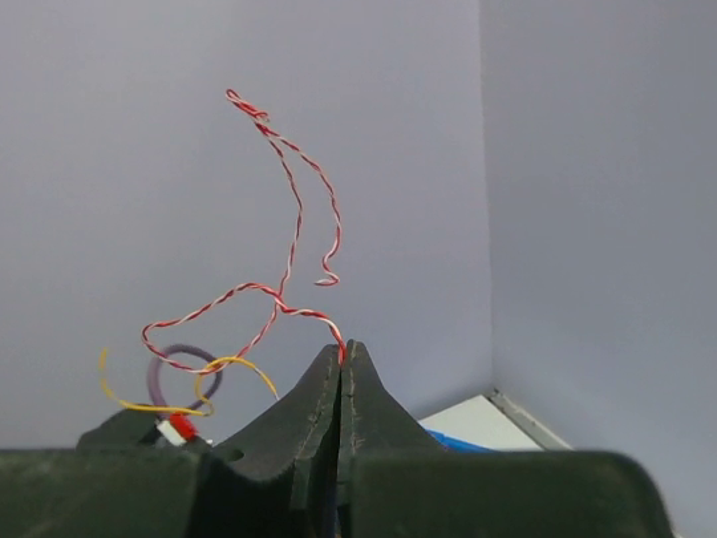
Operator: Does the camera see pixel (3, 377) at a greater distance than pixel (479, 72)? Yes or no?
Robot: No
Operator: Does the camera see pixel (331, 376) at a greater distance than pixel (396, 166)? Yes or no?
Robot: No
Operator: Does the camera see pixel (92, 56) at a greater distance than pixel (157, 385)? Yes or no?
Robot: No
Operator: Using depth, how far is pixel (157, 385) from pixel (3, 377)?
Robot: Approx. 18.1 cm
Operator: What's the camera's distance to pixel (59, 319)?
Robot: Approx. 64.0 cm
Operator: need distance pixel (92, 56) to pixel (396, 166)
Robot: Approx. 40.0 cm
